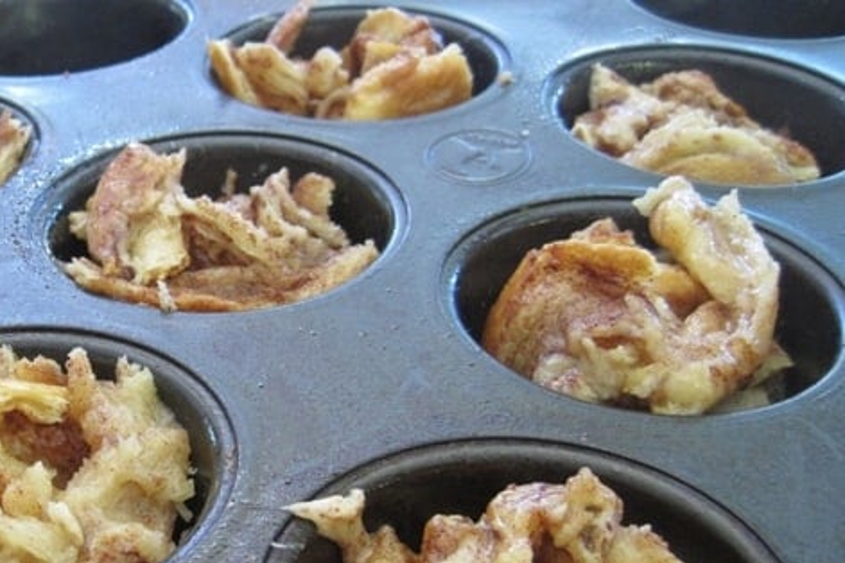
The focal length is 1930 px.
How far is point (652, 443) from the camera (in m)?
0.279
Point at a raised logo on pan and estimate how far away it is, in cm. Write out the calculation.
Location: (479, 156)
Edges: (424, 158), (530, 153)
Size in pixels = √((530 - 424)² + (158 - 153)²) = 106 px
Actual size ≈ 1.9 cm
Depth = focal length · actual size / size in pixels = 1930 · 1.9 / 106 = 34.6 cm
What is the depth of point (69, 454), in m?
0.301
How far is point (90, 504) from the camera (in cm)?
28.5
